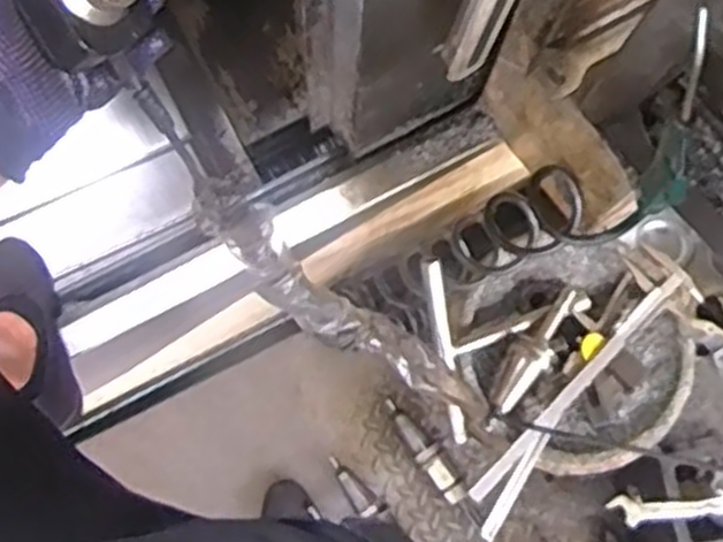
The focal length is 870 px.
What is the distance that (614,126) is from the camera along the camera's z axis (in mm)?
831

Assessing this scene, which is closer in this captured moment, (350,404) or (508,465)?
(508,465)

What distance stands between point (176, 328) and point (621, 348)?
0.54 metres

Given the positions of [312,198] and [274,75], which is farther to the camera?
[274,75]

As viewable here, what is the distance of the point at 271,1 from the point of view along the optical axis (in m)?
1.65

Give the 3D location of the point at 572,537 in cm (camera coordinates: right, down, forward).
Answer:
(32.7, 41.3, 136.3)

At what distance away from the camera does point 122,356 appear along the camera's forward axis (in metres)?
1.00

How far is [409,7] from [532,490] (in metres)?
0.92

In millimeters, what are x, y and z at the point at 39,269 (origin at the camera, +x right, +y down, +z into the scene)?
(-356, -1, 952)

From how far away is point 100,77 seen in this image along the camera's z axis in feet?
1.69

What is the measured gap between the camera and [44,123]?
467 millimetres

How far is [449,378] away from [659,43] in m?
0.51

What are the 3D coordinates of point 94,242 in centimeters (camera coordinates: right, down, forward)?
(-38.3, -4.1, 123.6)

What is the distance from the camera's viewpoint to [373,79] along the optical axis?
809 millimetres

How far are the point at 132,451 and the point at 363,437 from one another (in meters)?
0.36

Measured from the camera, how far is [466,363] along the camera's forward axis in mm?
1096

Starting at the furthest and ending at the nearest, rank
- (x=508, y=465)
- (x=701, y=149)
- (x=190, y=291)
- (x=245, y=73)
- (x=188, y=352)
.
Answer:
1. (x=245, y=73)
2. (x=188, y=352)
3. (x=508, y=465)
4. (x=190, y=291)
5. (x=701, y=149)

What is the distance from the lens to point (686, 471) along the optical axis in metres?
1.21

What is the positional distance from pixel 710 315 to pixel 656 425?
0.25 metres

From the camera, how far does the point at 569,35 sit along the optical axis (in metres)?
0.77

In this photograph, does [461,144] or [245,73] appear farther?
[245,73]

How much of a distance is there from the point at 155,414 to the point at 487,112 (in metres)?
0.74

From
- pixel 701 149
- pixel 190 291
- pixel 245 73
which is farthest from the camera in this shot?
pixel 245 73
